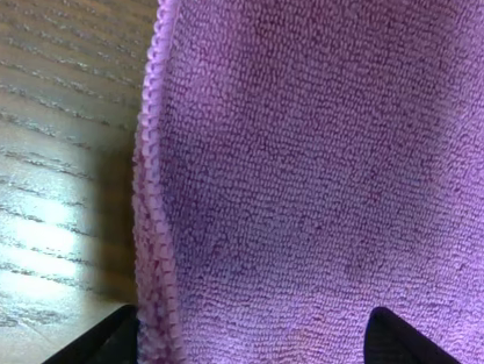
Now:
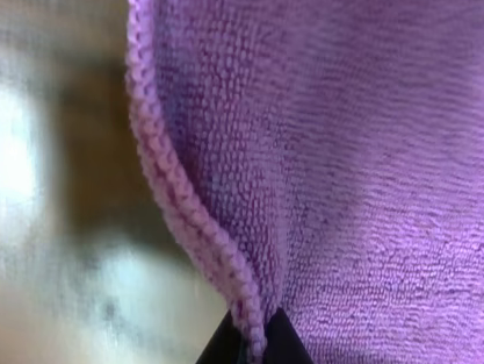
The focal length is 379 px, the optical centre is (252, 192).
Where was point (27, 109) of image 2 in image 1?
[85, 299]
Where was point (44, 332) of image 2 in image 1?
out of view
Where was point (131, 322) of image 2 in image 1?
out of view
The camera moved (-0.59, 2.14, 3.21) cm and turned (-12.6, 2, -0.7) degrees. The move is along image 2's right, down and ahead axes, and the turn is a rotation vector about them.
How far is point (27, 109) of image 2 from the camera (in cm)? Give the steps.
In image 1: (85, 299)
Lens distortion: small
Corrected for the turn = (85, 299) rotated by (12.6, -2, 0.7) degrees = (75, 212)
Shift in y = 212 − 109 = 103 px
Pixels from centre = 212 − 192 = 20 px
Depth = (focal length × move down − pixels from centre × move ahead) ÷ shift = (379 × 2.14 − 20 × 3.21) ÷ 103 = (811.06 − 64.2) ÷ 103 = 746.86 ÷ 103 = 7.3 cm
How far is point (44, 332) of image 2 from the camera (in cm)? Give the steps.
In image 1: out of view, so can't triangulate
Depth ≈ 9.7 cm
